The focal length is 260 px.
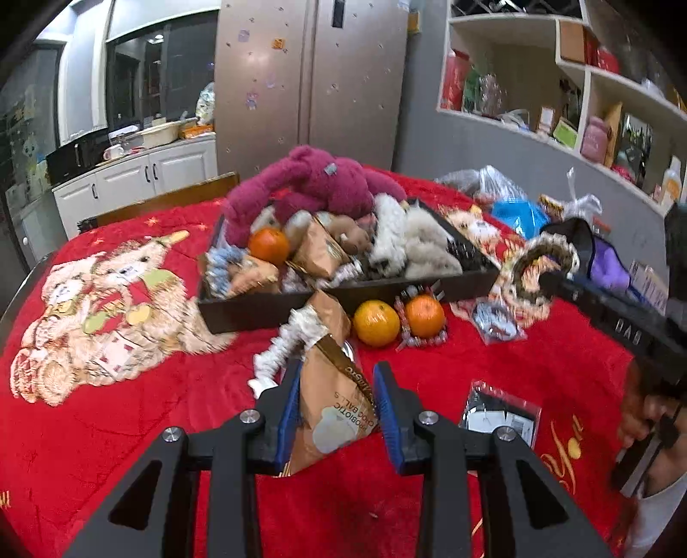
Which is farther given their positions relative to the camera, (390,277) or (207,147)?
(207,147)

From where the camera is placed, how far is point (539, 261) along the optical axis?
0.341 metres

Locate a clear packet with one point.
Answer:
[500, 412]

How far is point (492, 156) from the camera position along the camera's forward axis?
74.7 centimetres

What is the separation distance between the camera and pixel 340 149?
115.9 centimetres

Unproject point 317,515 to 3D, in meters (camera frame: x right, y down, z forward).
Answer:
(-0.012, 0.130, 0.116)

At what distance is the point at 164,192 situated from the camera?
1.307 meters

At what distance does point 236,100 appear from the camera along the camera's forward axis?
2.793ft

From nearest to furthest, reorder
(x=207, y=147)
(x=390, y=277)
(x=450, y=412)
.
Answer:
(x=450, y=412), (x=390, y=277), (x=207, y=147)

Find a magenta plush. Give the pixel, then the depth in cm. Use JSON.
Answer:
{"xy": [318, 180], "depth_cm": 24.7}

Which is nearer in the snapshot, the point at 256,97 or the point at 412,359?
the point at 412,359

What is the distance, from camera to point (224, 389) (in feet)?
0.582

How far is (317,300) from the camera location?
19.7cm

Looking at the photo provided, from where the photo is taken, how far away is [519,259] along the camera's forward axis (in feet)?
0.658

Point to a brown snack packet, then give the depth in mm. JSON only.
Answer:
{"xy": [331, 399], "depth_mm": 95}

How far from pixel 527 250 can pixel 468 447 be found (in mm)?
204

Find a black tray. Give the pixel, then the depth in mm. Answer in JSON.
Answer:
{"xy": [266, 307], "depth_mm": 210}

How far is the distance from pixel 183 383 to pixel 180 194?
1.754 feet

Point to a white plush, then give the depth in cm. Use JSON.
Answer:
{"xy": [425, 245], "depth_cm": 23.5}

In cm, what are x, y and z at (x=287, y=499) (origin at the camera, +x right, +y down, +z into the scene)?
(-3.1, 12.3, 12.2)

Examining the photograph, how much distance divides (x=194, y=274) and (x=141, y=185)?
5.141 feet

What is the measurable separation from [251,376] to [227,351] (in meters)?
0.034
